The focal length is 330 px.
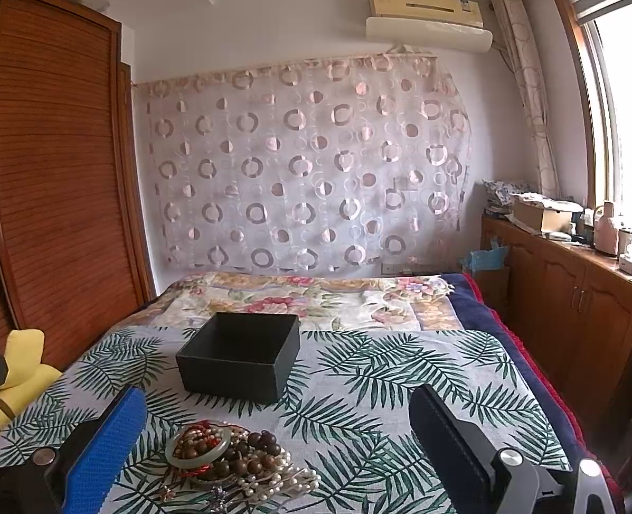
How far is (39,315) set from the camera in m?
0.752

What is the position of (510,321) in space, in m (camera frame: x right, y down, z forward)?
(1.191, 0.348, 1.694)

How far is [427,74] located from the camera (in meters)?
1.913

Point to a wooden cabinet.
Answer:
[596, 311]

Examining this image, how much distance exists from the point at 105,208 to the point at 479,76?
2470mm

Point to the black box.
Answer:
(239, 356)

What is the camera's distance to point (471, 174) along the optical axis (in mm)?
2068

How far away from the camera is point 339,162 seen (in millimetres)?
2120

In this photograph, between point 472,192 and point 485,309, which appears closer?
point 485,309

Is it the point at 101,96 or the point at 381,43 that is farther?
the point at 381,43

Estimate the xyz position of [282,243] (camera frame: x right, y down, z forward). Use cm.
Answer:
(-23.1, -9.7, 227.5)

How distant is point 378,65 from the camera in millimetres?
1924

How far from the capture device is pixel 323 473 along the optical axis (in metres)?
0.248

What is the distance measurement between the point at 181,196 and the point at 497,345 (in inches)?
89.02

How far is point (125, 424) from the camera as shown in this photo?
0.082m

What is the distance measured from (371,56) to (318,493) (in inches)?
92.52

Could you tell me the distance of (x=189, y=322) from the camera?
112.6cm

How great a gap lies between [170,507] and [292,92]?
7.398ft

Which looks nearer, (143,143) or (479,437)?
(479,437)
